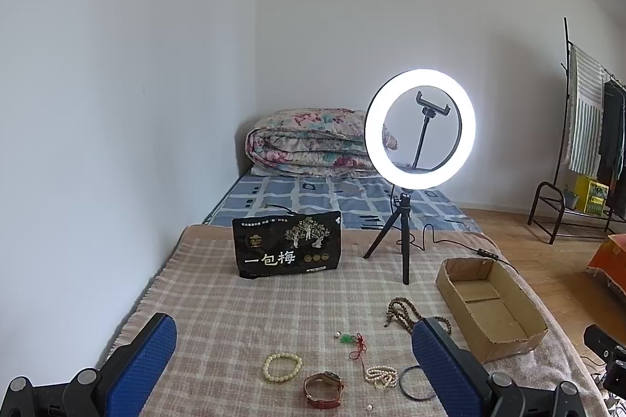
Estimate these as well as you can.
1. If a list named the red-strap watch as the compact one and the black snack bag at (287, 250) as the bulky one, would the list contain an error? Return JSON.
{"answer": "no"}
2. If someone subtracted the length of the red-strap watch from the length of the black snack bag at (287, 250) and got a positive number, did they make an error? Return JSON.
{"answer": "no"}
